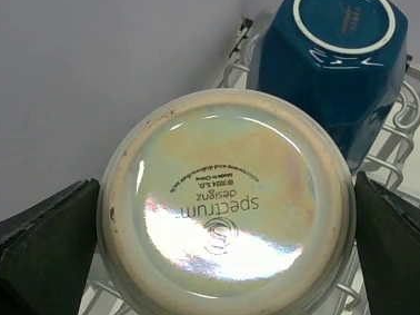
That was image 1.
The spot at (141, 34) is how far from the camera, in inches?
Approximately 17.9 inches
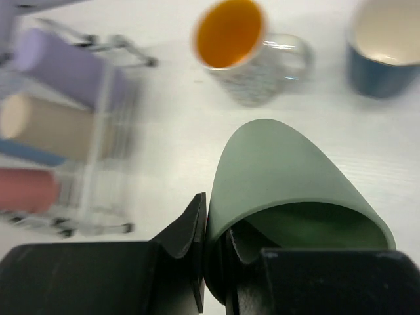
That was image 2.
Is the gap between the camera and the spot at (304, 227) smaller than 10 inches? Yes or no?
Yes
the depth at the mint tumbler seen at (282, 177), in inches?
Approximately 3.8 inches
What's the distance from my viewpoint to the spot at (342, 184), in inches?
Approximately 3.8 inches
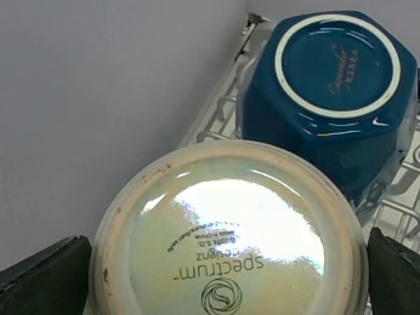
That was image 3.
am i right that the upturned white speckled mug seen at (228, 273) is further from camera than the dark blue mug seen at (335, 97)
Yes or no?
No
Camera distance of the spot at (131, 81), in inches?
Approximately 18.4 inches
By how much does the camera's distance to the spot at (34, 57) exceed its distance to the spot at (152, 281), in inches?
Approximately 8.3 inches
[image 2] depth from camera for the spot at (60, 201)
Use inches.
Approximately 20.0 inches
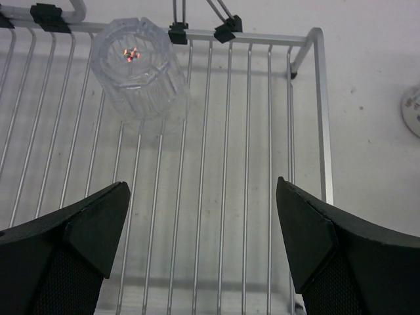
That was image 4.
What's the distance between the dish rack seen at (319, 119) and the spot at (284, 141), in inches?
Approximately 3.7 inches
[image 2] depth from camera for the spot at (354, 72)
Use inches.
Approximately 11.0 inches
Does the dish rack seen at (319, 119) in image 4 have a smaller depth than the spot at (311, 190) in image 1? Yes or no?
No
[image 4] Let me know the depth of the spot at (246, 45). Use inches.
Approximately 14.3 inches
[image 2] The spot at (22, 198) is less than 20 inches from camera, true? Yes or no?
Yes
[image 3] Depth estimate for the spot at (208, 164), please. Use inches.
Approximately 5.6 inches
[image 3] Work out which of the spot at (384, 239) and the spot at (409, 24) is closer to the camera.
The spot at (384, 239)
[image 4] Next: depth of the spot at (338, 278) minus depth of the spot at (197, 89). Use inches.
Approximately -10.5 inches
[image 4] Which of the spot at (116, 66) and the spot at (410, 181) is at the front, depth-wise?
The spot at (116, 66)
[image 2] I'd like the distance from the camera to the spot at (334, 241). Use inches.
Approximately 4.9 inches
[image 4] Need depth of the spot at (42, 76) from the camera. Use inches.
Approximately 13.4 inches
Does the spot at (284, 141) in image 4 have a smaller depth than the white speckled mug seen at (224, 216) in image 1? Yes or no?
No
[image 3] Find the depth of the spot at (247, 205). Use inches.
Approximately 5.4 inches
